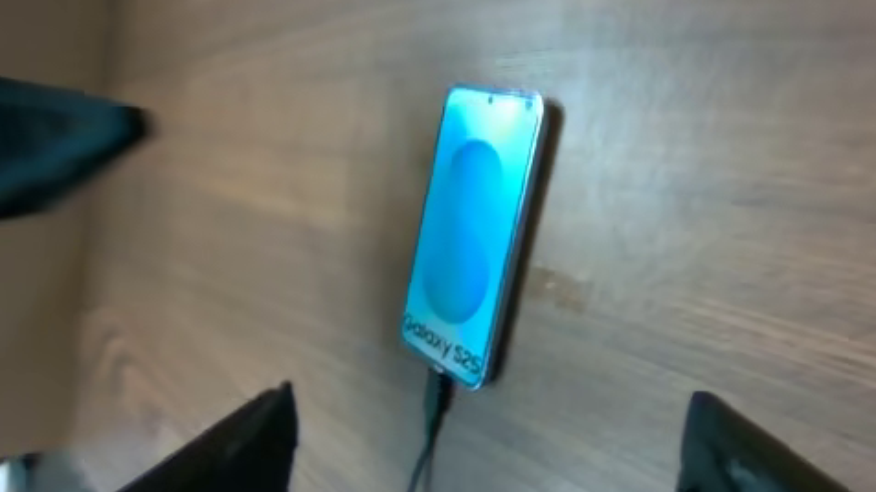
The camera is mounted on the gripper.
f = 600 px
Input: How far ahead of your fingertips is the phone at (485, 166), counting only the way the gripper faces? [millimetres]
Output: Approx. 201 millimetres.
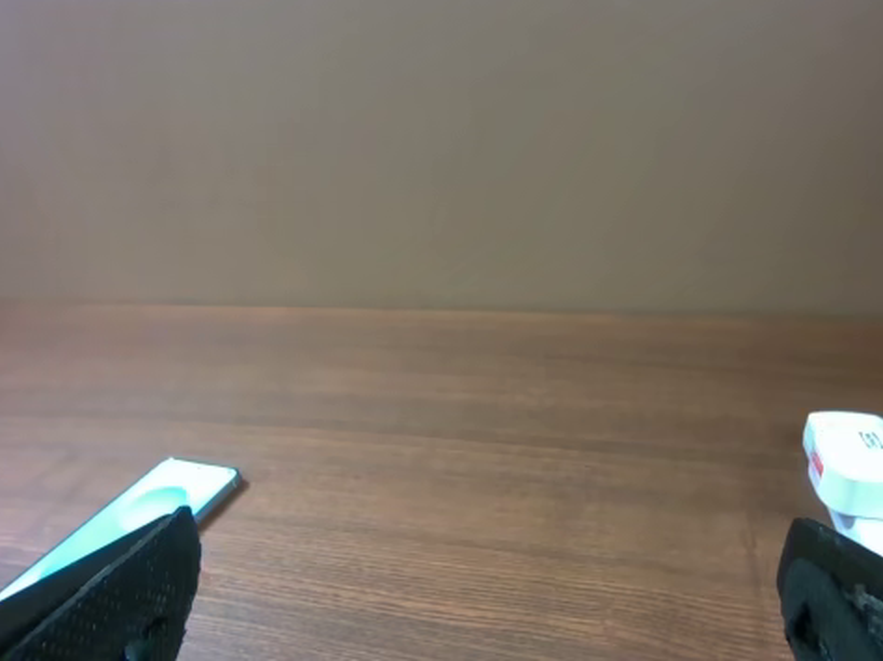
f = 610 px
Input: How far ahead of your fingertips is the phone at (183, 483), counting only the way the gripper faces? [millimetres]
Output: Approx. 247 millimetres.
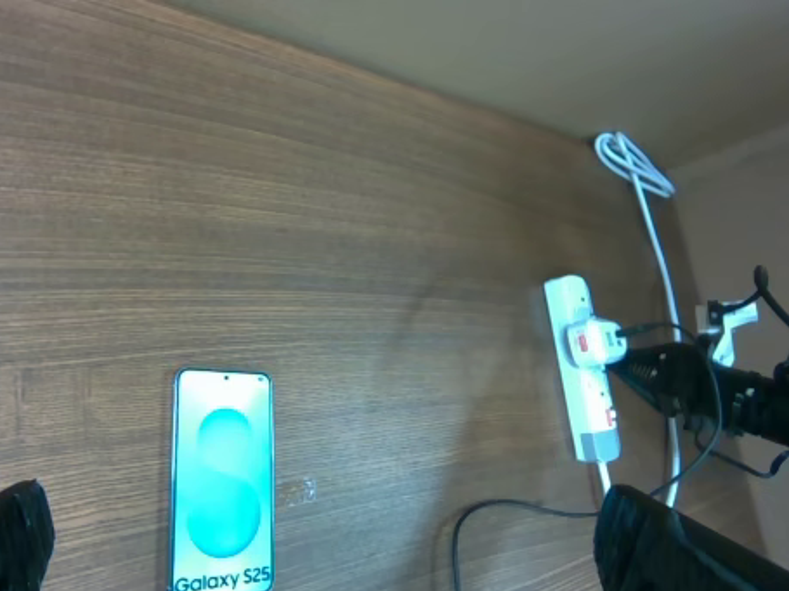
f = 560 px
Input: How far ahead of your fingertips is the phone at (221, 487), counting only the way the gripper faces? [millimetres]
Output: Approx. 207 millimetres.
